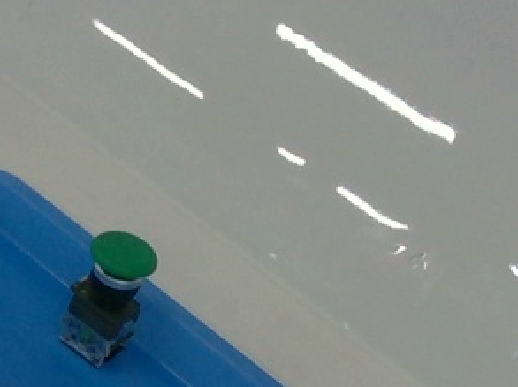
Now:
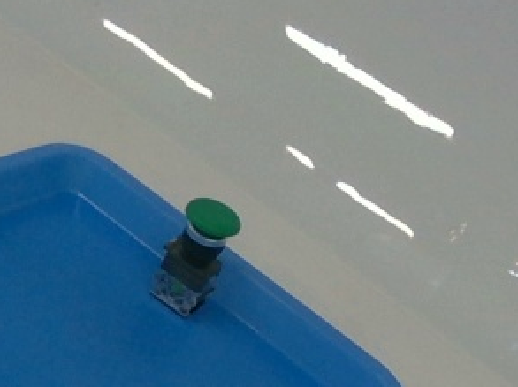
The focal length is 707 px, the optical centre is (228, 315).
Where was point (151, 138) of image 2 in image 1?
[86, 153]
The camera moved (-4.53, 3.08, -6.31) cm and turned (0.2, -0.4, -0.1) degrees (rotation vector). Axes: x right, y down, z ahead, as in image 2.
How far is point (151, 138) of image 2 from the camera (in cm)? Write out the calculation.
Match in image 1: (86, 153)
Lens distortion: small
With the camera's turn undone = (86, 153) rotated by (-0.2, 0.4, 0.1) degrees = (92, 156)
Disparity in x = 92 − 151 = -59 px
Pixels from centre = 92 − 228 = -136 px
Depth = (focal length × move right − pixels from centre × move ahead) / disparity = (707 × (-4.53) − (-136) × (-6.31)) / (-59) = (-3202.71 − 858.16) / (-59) = -4060.87 / (-59) = 68.8 cm
